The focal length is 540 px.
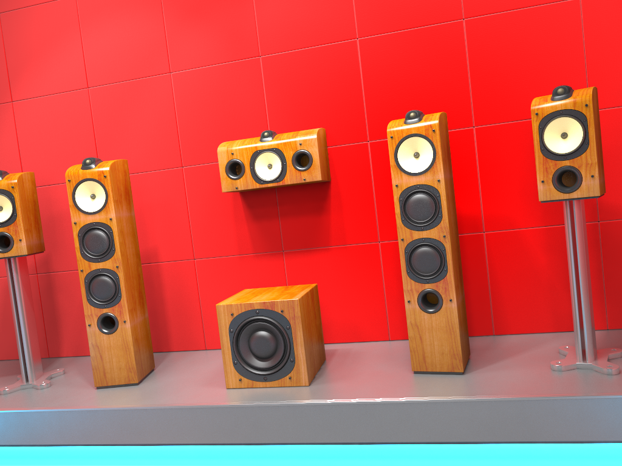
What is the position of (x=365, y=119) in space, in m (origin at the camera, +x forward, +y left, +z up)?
(2.64, -0.27, 0.56)

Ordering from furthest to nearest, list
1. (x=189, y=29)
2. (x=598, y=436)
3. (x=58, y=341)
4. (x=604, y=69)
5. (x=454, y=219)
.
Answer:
(x=58, y=341), (x=189, y=29), (x=604, y=69), (x=454, y=219), (x=598, y=436)

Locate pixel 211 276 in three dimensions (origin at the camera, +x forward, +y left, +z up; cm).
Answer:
(289, 53, -23)

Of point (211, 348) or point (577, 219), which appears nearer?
point (577, 219)

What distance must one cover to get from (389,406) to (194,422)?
0.77 metres

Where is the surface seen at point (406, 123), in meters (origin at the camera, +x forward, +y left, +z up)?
(2.10, -0.37, 0.43)

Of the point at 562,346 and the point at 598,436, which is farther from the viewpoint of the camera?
the point at 562,346

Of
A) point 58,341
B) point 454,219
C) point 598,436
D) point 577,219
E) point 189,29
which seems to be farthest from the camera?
point 58,341

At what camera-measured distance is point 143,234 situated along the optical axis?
2964 mm

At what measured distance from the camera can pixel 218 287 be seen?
2.89 metres

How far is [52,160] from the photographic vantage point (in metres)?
3.05

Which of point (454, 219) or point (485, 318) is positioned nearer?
point (454, 219)

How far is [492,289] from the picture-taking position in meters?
2.57

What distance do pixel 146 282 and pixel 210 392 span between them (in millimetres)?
974

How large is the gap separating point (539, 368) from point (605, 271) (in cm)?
68

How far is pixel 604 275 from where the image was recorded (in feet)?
8.06

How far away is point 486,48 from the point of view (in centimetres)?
249

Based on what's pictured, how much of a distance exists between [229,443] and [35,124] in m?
2.14

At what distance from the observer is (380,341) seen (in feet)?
8.88

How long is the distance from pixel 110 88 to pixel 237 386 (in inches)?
69.8

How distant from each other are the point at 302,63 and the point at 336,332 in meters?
1.37

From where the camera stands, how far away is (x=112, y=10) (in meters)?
2.90

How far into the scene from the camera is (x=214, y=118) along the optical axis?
9.24ft
